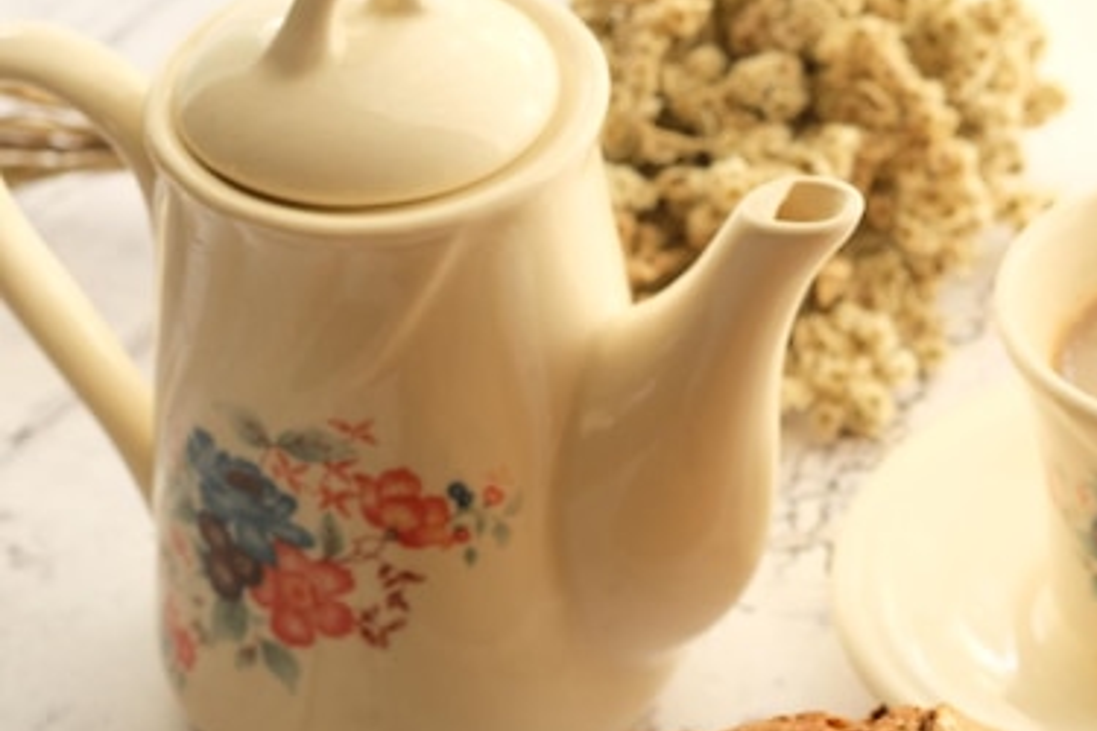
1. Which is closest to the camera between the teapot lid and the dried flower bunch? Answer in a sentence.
It's the teapot lid.
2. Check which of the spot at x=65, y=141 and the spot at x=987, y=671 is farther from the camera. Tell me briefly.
The spot at x=65, y=141, I'd say.
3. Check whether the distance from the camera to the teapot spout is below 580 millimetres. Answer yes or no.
No
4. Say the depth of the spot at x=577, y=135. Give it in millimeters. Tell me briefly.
Roughly 791 millimetres.
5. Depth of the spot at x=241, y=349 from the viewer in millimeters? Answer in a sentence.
I'd estimate 801 millimetres.
